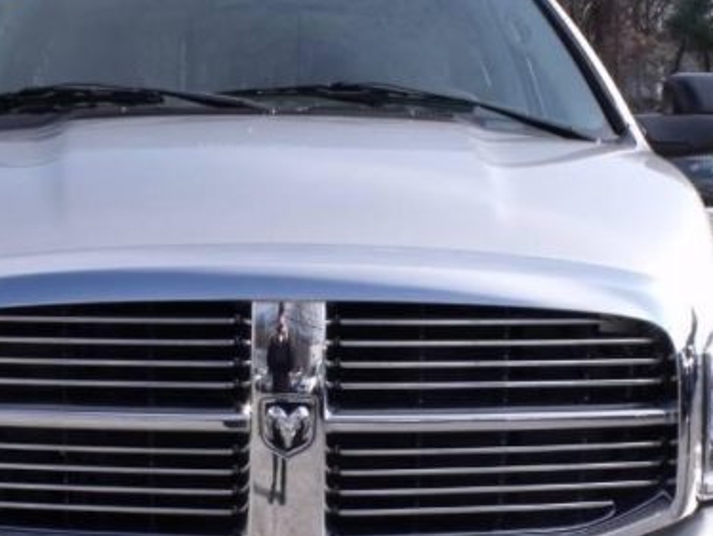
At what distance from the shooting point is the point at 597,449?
7.23 feet

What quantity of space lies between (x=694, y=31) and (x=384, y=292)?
191 feet

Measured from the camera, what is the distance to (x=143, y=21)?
3.53m

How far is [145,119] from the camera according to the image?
302cm

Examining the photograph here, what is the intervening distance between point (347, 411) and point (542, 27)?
1989mm

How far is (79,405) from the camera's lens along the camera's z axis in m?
2.07

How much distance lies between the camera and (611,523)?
2.19 metres

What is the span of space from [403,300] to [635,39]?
6029 cm

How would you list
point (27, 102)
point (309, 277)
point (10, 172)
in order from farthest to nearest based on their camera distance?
point (27, 102)
point (10, 172)
point (309, 277)

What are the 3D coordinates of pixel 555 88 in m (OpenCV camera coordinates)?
(0.51, -0.46, 3.59)

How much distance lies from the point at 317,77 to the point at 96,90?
559 millimetres

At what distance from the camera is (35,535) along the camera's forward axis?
205 centimetres

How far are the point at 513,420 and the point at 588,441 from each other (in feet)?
0.48

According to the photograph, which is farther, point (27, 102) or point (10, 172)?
point (27, 102)

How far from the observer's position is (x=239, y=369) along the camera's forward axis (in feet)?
6.76

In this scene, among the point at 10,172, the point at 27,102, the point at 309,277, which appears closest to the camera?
the point at 309,277

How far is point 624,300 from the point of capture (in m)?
2.19

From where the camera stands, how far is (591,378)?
2182 millimetres

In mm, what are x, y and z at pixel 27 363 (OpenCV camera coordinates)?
(-516, 148, 2047)

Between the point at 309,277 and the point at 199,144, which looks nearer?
the point at 309,277

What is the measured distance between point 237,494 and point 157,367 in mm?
239

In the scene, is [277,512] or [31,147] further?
[31,147]

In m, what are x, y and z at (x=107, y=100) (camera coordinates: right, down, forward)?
(-0.60, -0.41, 3.23)
